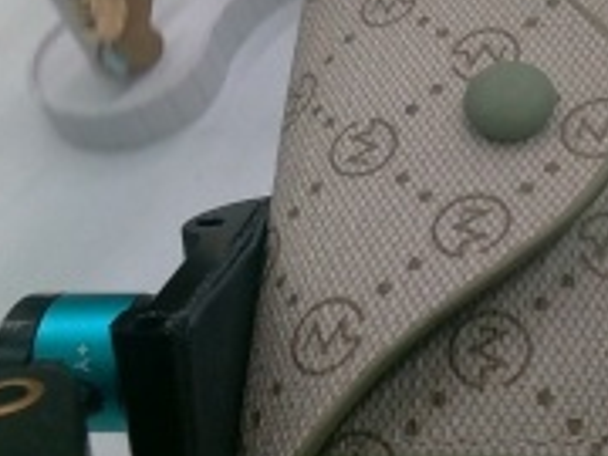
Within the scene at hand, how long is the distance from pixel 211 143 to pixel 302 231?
140 mm

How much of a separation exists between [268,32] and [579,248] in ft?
0.613

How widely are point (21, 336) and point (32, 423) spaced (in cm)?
2.1

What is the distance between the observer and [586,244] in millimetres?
83

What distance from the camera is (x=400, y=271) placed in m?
0.084

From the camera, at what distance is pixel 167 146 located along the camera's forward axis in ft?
0.758

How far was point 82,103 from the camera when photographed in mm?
230

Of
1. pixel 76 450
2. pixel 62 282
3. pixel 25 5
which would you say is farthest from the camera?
pixel 25 5

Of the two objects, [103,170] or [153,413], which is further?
[103,170]

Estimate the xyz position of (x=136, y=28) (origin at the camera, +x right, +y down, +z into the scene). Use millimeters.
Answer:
(-47, -58, 223)

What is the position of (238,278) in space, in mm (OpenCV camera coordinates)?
(-7, 6, 89)

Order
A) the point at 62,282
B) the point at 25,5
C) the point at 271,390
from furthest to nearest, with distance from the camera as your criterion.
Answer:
1. the point at 25,5
2. the point at 62,282
3. the point at 271,390

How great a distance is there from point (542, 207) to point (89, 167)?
0.582 feet

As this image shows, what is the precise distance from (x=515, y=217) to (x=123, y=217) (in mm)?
156

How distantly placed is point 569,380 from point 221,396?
0.126ft

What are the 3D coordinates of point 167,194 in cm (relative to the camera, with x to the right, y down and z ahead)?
(-3.8, -1.0, 22.1)

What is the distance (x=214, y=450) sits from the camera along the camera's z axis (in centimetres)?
8.1

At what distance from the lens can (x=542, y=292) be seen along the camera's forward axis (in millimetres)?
81

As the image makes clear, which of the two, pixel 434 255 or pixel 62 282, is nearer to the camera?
pixel 434 255

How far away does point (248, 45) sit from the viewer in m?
0.250

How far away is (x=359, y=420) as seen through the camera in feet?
0.267

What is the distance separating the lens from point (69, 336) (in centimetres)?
8.7
